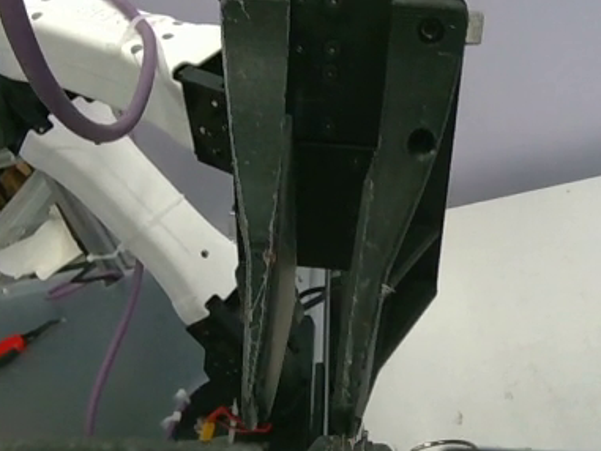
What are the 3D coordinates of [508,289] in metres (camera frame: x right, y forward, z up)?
(0.205, 0.601, -0.063)

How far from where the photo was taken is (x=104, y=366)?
2.202 ft

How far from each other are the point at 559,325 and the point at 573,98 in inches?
12.31

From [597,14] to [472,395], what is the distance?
0.44m

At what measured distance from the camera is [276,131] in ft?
0.56

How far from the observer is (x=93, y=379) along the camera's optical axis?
0.68 m

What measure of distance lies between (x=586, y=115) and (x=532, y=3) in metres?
0.17

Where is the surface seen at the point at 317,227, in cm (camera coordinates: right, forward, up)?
(0.6, 19.9, -0.1)

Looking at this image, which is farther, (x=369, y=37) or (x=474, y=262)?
(x=474, y=262)

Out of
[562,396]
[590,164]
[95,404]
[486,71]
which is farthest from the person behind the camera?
[590,164]

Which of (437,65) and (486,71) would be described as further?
(486,71)

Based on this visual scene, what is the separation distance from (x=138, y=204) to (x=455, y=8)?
372 mm

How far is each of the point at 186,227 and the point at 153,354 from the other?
0.772 feet

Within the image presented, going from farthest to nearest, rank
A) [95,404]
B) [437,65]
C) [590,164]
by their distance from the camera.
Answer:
[590,164] > [95,404] > [437,65]

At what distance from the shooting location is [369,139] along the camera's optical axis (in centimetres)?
18.7

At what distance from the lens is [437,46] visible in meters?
0.17

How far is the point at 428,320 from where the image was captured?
0.60 meters

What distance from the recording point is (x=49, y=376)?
0.71m

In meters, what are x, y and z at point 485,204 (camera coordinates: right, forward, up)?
(0.218, 0.719, 0.025)

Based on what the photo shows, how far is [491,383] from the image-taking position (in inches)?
20.68

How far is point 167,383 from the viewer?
643 millimetres

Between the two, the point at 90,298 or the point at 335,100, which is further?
the point at 90,298

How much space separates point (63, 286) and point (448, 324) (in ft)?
1.67
